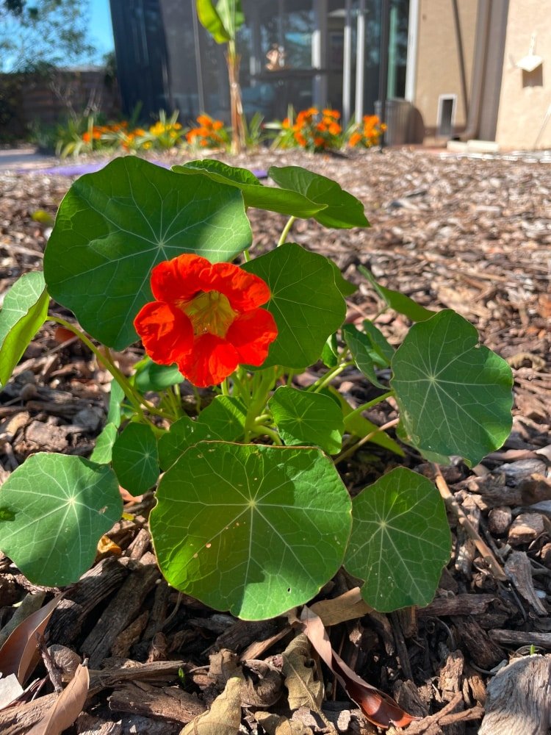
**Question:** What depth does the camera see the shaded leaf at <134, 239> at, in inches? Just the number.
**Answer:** 13.0

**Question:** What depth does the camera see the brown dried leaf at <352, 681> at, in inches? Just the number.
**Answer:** 12.5

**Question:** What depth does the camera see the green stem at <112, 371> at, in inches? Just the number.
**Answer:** 14.2

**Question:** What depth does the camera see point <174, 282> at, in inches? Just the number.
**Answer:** 11.5

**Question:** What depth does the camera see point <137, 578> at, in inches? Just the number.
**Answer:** 14.4

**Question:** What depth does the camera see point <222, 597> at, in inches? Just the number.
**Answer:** 11.7

